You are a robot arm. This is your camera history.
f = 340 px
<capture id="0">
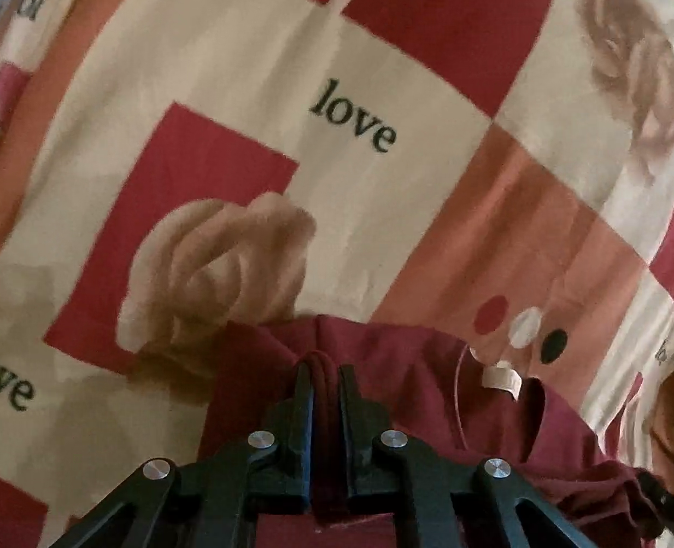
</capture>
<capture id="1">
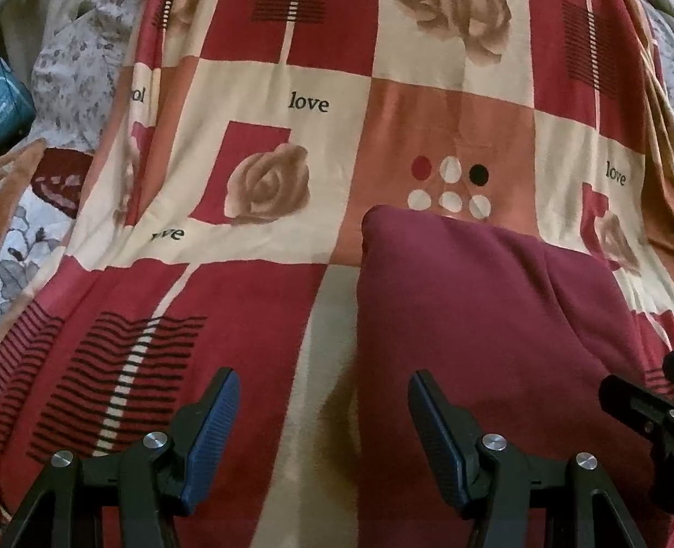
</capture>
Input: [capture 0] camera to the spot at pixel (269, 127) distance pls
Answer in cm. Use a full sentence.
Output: Relative to the camera, the spot at pixel (269, 127) sits at a depth of 18.2 cm.
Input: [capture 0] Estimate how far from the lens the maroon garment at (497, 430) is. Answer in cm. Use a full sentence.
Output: From where the picture was taken, the maroon garment at (497, 430) is about 21.1 cm away.
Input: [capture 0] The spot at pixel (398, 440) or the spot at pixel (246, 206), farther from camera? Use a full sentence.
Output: Comparing the spot at pixel (246, 206) and the spot at pixel (398, 440), the more distant object is the spot at pixel (246, 206).
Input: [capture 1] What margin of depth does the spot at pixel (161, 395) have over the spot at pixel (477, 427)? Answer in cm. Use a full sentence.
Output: The spot at pixel (161, 395) is farther from the camera than the spot at pixel (477, 427) by 11.6 cm.
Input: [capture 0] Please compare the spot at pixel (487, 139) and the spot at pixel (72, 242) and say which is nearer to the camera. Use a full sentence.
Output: From the camera's viewpoint, the closer of the spot at pixel (487, 139) and the spot at pixel (72, 242) is the spot at pixel (72, 242).
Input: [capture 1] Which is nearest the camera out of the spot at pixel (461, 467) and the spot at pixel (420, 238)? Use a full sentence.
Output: Comparing how far the spot at pixel (461, 467) and the spot at pixel (420, 238) are from the camera, the nearer is the spot at pixel (461, 467).
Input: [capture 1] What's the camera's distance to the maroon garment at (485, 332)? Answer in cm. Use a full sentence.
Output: The photo places the maroon garment at (485, 332) at a depth of 16.8 cm.
